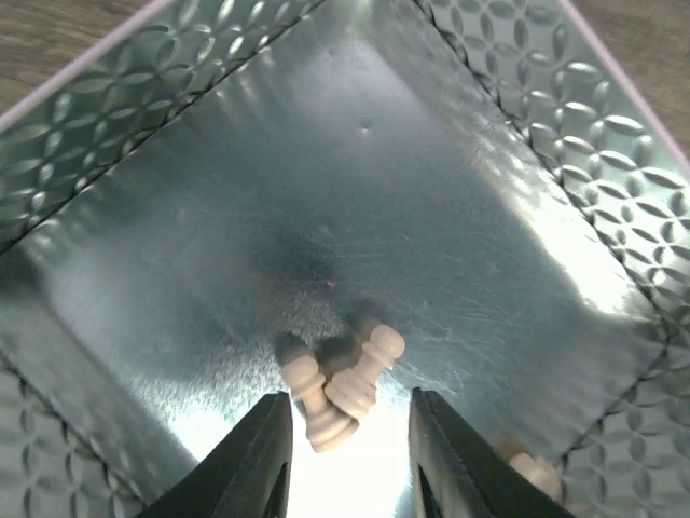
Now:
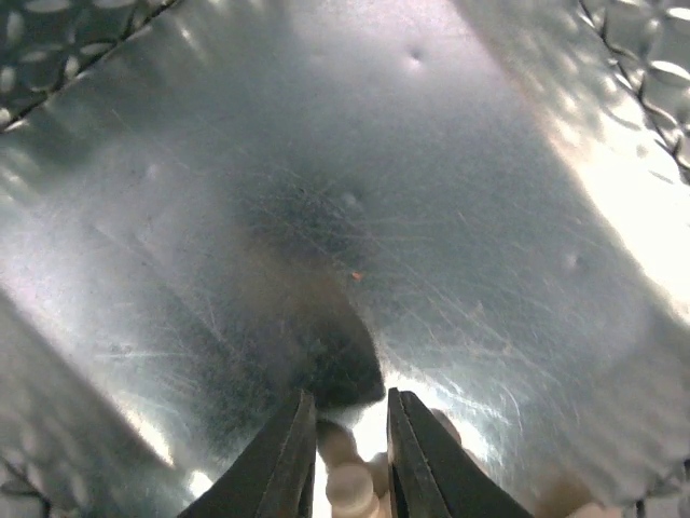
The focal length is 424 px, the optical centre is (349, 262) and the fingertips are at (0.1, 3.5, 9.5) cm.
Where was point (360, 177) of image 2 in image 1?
[330, 213]
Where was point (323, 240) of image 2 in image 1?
[305, 259]
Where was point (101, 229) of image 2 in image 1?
[145, 259]
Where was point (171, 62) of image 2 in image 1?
[194, 139]
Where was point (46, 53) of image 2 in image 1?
[116, 140]
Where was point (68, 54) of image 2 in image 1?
[127, 139]
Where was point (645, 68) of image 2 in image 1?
[529, 127]
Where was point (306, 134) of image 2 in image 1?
[290, 184]
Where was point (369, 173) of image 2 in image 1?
[336, 209]
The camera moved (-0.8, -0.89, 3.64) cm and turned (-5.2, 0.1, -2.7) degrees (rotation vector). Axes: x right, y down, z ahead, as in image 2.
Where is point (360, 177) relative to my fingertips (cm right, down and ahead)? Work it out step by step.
Match in image 1: (330, 213)
Lens distortion: small
With the camera's turn undone = (330, 213) rotated by (5.2, -0.1, 2.7) degrees = (332, 173)
Shift in x = 332 - 360 = -28 px
Pixels from centre = 332 - 349 = -17 px
Depth = (focal length * move right - pixels from centre * move ahead) / shift = (424 * (-0.8) - (-17) * 3.64) / (-28) = (-339.2 - (-61.88)) / (-28) = -277.32 / (-28) = 9.9 cm
Right of the camera = (x - centre x) * depth / focal length = (360 - 349) * 9.9 / 424 = 0.3 cm
Down from the camera = (y - centre y) * depth / focal length = (177 - 262) * 9.9 / 424 = -2.0 cm
Offset = (right, down, depth) - fingertips = (0.3, -2.0, 9.9) - (0.1, 3.5, 9.5) = (0.2, -5.5, 0.4) cm
Between the fingers? no
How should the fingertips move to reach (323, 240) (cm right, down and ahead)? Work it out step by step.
Match in image 1: (305, 259)
Lens distortion: small
With the camera's turn undone = (305, 259) rotated by (5.2, -0.1, 2.7) degrees = (305, 218)
Shift in y = 218 - 240 = -22 px
Pixels from centre = 218 - 262 = -44 px
Depth = (focal length * move down - pixels from centre * move ahead) / shift = (424 * (-0.89) - (-44) * 3.64) / (-22) = (-377.36 - (-160.16)) / (-22) = -217.2 / (-22) = 9.9 cm
Right of the camera = (x - centre x) * depth / focal length = (323 - 349) * 9.9 / 424 = -0.6 cm
Down from the camera = (y - centre y) * depth / focal length = (240 - 262) * 9.9 / 424 = -0.5 cm
Offset = (right, down, depth) - fingertips = (-0.6, -0.5, 9.9) - (0.1, 3.5, 9.5) = (-0.7, -4.0, 0.4) cm
Between the fingers? no
